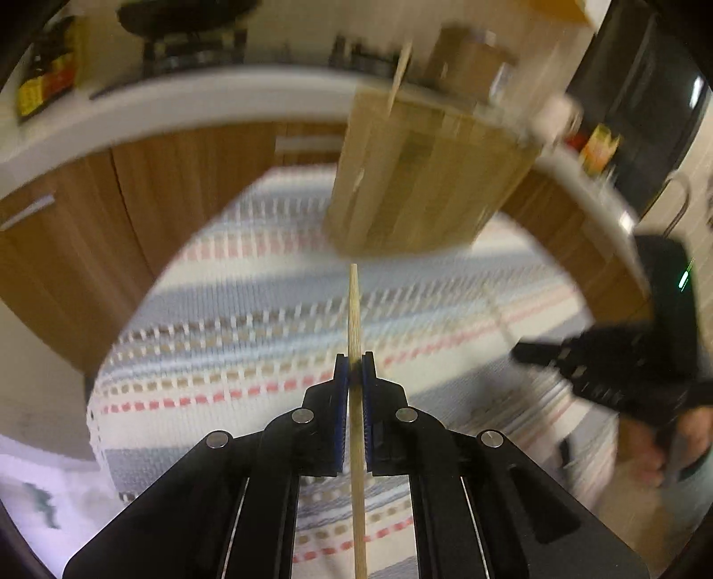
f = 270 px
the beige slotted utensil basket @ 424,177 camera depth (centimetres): 17.3
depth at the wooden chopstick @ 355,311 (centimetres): 14.1
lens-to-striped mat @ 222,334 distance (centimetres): 17.4
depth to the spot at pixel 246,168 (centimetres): 31.9
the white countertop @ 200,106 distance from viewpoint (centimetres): 20.7
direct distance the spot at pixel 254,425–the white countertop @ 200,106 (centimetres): 30.8
